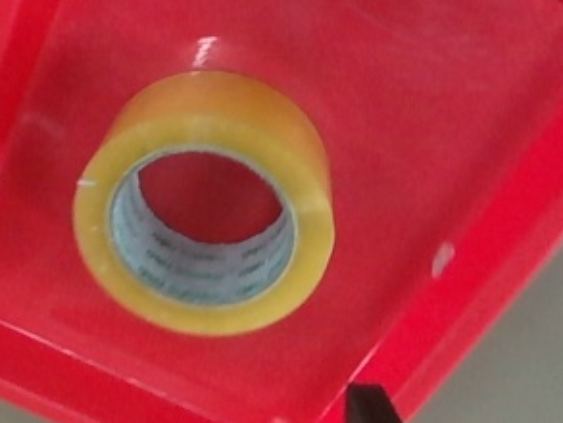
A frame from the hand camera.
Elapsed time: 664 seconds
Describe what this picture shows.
A roll of yellowish packing tape sits in a red tray, with a small dark object poking in at the bottom edge.
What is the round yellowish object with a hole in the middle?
A roll of tape
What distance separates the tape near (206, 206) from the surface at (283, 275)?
about 7 cm
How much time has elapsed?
664 seconds
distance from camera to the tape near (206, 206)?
about 37 cm
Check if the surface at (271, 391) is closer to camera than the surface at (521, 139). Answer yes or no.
no
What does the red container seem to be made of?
Plastic
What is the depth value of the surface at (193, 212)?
about 37 cm
